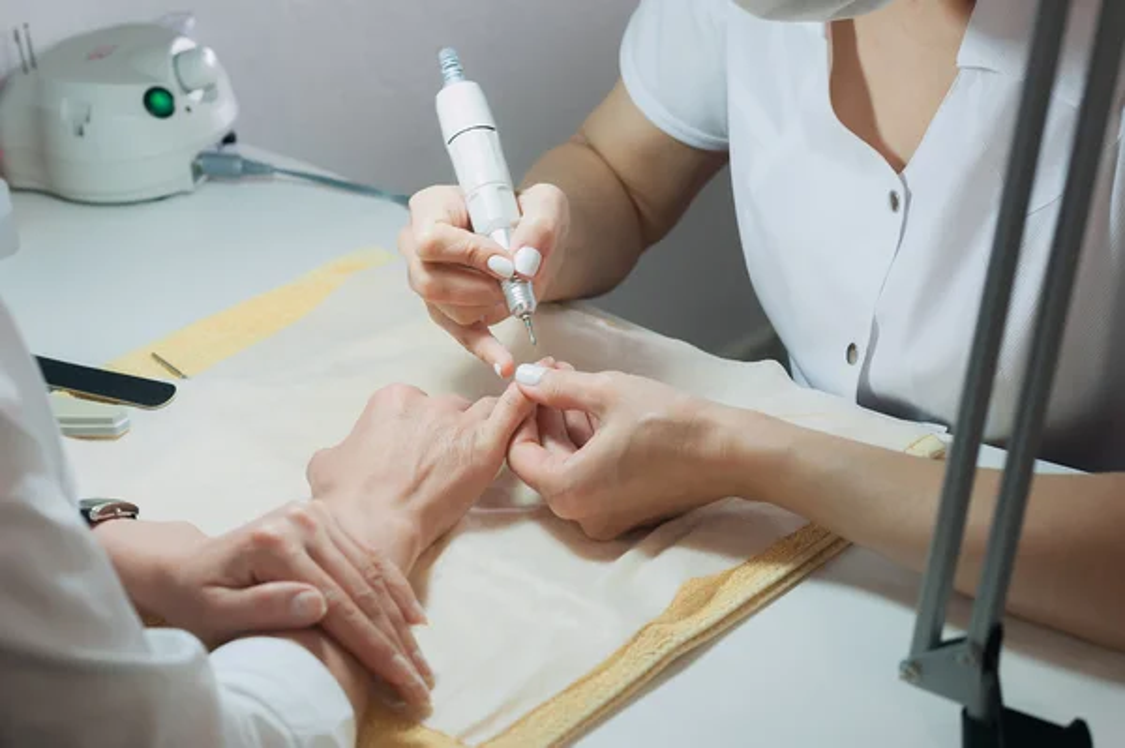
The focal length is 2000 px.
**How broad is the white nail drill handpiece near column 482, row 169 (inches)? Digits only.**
1.0

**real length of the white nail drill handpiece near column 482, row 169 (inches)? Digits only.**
6.3

